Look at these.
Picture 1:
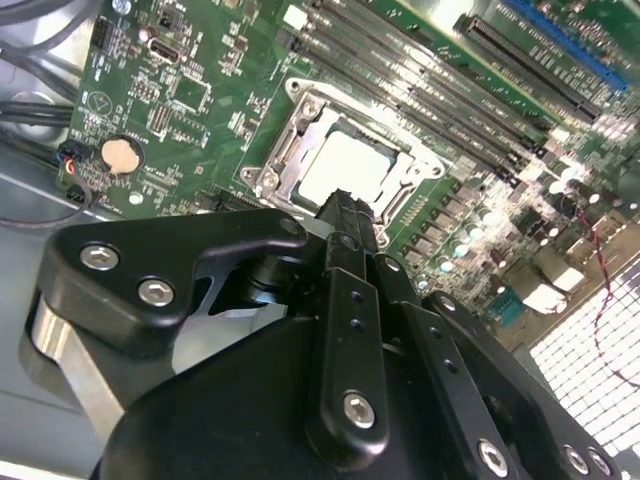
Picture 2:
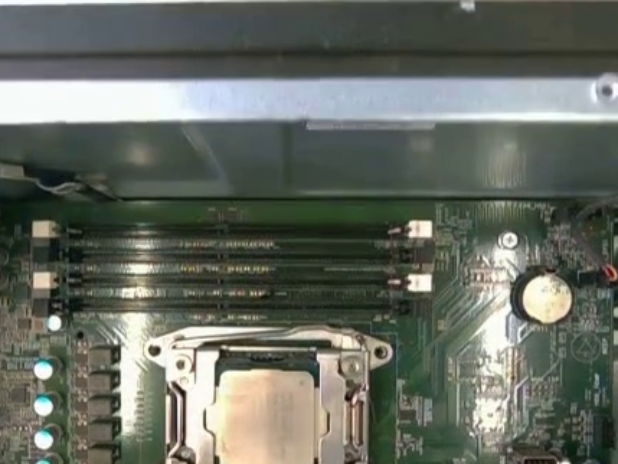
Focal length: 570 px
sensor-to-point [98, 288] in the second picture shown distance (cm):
23.2
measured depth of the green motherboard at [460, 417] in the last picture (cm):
23.6
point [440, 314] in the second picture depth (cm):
23.9
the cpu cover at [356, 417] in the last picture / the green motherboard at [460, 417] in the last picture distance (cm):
4.4
